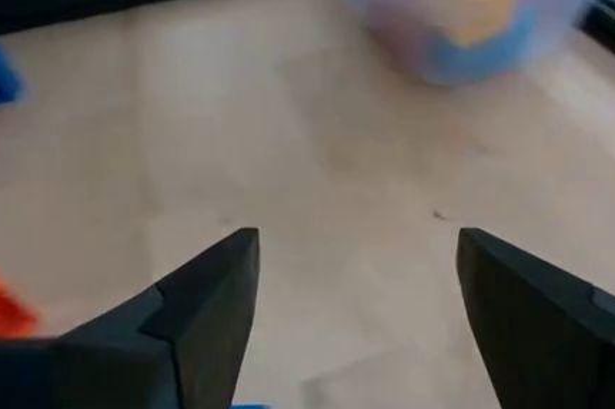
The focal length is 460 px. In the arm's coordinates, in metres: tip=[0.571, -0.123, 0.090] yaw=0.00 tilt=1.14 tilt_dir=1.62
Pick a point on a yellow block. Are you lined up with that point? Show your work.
Yellow block: at (475, 16)
Going straight down, the gripper lands at: (364, 381)
Error right in the image ~ 0.070 m
Error up in the image ~ 0.165 m
Image right, in the arm's axes = (cos(yaw), sin(yaw)) = (cos(0.00), sin(0.00)) = (1.000, 0.000)
Image up, in the arm's axes = (-sin(yaw), cos(yaw)) = (0.000, 1.000)
Move = error right * image right + error up * image up = 0.070 * (1.000, 0.000) + 0.165 * (0.000, 1.000) = (0.070, 0.165) m
Goal = tip + move = (0.571, -0.123) + (0.070, 0.165) = (0.641, 0.042) m
Length of the move = sqrt(0.070**2 + 0.165**2) = 0.179 m
Lined up (within 0.02 m)? 0.179 >= 0.02, so no
